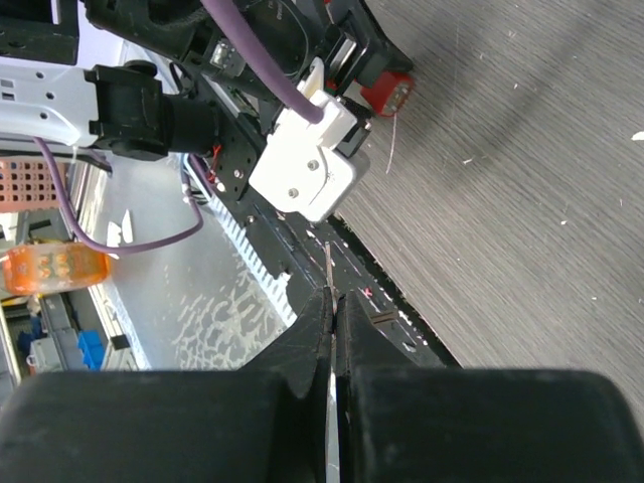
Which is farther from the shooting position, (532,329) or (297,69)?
(532,329)

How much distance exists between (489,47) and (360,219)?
0.167 meters

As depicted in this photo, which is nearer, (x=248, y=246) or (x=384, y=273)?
(x=384, y=273)

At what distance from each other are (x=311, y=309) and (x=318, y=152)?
103 mm

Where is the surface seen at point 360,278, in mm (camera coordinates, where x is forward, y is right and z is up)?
(389, 35, -33)

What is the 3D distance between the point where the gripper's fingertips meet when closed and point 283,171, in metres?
0.090

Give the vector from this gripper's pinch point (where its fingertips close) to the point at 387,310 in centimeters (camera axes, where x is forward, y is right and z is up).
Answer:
(22.0, 5.2, -3.9)

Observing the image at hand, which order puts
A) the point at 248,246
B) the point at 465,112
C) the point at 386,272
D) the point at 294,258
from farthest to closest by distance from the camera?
the point at 248,246
the point at 294,258
the point at 386,272
the point at 465,112

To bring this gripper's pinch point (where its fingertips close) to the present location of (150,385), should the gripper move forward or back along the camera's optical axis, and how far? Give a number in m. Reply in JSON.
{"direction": "back", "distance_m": 0.115}

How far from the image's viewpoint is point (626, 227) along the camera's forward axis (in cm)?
24.0

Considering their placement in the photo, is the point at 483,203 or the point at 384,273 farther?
the point at 384,273

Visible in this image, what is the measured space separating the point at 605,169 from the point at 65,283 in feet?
2.675

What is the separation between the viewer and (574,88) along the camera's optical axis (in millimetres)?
255

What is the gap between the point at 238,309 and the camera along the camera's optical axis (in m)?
0.525

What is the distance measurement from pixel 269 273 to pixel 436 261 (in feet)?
0.679

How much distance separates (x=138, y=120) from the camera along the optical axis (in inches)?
16.83

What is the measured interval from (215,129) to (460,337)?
35.5 centimetres

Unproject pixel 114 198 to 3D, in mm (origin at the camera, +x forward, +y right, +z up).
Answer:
(787, -368, 76)

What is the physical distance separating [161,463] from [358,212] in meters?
0.359

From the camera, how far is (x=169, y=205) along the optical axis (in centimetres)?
63.7

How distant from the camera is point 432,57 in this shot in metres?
0.322

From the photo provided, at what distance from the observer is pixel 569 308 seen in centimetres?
26.5

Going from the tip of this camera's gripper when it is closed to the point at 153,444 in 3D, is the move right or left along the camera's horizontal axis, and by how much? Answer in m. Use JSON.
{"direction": "left", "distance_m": 0.016}

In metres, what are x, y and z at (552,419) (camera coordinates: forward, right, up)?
(0.031, 0.017, -0.013)

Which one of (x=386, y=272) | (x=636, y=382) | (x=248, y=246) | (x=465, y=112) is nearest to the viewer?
(x=636, y=382)

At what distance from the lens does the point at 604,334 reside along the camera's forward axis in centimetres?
25.2

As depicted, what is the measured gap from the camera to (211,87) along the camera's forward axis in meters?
0.536
